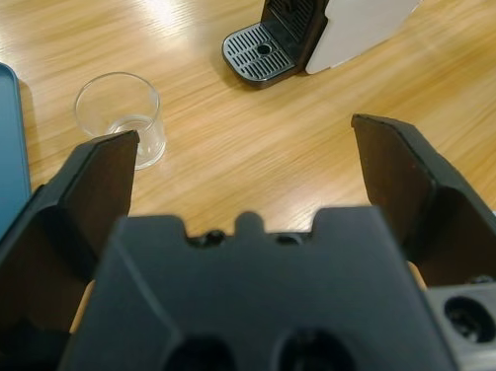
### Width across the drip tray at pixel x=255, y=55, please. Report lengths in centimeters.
8.6 centimeters

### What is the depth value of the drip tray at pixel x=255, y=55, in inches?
14.8 inches

